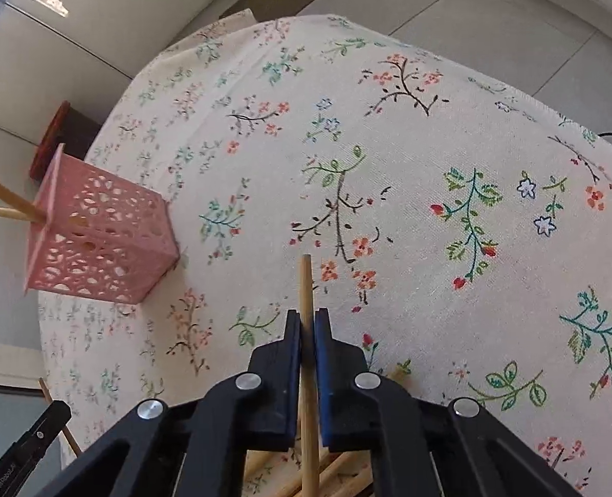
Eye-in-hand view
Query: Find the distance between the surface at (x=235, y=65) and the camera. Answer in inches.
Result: 9.7 inches
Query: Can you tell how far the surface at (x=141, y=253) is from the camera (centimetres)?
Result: 18.9 centimetres
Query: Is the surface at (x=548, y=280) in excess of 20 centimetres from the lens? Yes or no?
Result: no
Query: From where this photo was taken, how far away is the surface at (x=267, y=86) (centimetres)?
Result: 21.2 centimetres
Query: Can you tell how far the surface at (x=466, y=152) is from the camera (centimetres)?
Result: 12.9 centimetres
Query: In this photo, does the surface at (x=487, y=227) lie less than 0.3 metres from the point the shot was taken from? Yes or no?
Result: yes
